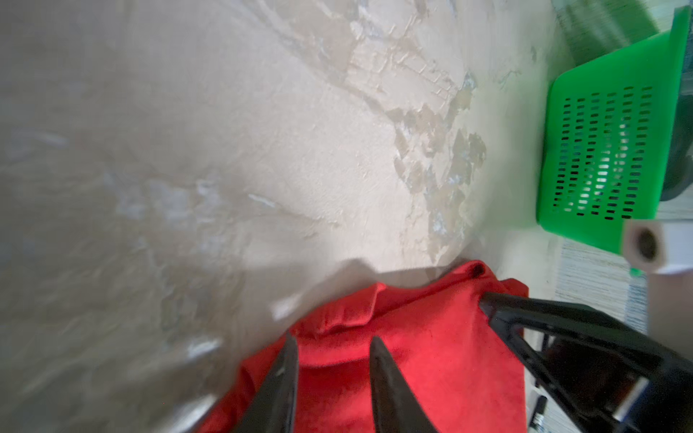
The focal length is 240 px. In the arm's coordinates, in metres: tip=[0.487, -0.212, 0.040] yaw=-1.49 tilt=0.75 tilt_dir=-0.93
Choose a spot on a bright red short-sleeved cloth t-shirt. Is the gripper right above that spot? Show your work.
Bright red short-sleeved cloth t-shirt: pixel (463, 373)
Spot straight below the gripper: (310, 331)
Error right in the image ≈ 0.129 m
Error up in the image ≈ -0.073 m
Image right, in the arm's axes = (cos(yaw), sin(yaw)) = (cos(-1.49), sin(-1.49)) = (0.081, -0.997)
Image up, in the arm's axes = (-sin(yaw), cos(yaw)) = (0.997, 0.081)
Move = error right × image right + error up × image up = 0.129 × (0.081, -0.997) + (-0.073) × (0.997, 0.081) = (-0.062, -0.135) m
Goal = tip + move = (0.487, -0.212) + (-0.062, -0.135) = (0.425, -0.347) m
Length of the move = √((-0.062)² + (-0.135)²) = 0.149 m
Lined up (within 0.02 m)? 0.149 ≥ 0.02, so no
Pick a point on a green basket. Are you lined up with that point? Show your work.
Green basket: pixel (612, 100)
Spot straight below the gripper: (310, 331)
Error right in the image ≈ 0.341 m
Error up in the image ≈ 0.145 m
Image right, in the arm's axes = (cos(yaw), sin(yaw)) = (cos(-1.49), sin(-1.49)) = (0.081, -0.997)
Image up, in the arm's axes = (-sin(yaw), cos(yaw)) = (0.997, 0.081)
Move = error right × image right + error up × image up = 0.341 × (0.081, -0.997) + 0.145 × (0.997, 0.081) = (0.172, -0.328) m
Goal = tip + move = (0.487, -0.212) + (0.172, -0.328) = (0.659, -0.540) m
Length of the move = √(0.172² + (-0.328)²) = 0.370 m
Lined up (within 0.02 m)? 0.370 ≥ 0.02, so no
